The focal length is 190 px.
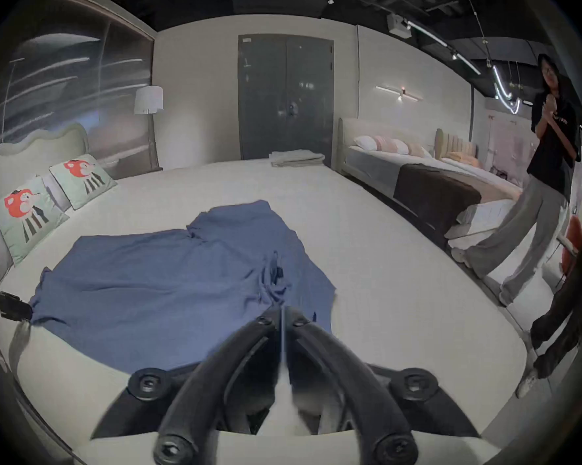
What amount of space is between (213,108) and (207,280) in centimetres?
281.8

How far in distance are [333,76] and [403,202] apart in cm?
225.6

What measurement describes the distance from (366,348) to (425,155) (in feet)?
11.162

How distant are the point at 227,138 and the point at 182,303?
276.7 centimetres

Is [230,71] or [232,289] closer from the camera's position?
[232,289]

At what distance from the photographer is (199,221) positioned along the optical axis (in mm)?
381

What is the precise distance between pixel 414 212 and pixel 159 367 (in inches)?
67.39

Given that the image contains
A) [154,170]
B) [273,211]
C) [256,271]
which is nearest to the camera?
[256,271]

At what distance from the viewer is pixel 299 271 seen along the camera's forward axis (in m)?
0.281

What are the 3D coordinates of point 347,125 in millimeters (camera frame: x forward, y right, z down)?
(2417, 857, -1603)

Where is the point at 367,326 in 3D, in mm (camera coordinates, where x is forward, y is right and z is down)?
(207, 97, 119)

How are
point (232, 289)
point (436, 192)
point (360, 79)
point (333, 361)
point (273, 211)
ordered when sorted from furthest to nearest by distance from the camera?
1. point (360, 79)
2. point (436, 192)
3. point (273, 211)
4. point (232, 289)
5. point (333, 361)

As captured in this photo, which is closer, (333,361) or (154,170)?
(333,361)

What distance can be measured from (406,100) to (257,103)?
2.664 meters

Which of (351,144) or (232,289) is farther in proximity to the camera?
(351,144)

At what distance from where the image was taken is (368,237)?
0.384 meters

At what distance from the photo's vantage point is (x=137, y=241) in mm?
337

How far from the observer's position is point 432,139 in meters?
2.831

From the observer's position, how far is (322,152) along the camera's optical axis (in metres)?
2.794

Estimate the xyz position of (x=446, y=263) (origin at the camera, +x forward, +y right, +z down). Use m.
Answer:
(0.299, 0.323, 0.068)

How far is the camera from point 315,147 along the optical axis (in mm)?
2734

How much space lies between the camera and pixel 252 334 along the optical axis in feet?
0.252

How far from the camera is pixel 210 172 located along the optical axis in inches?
35.84
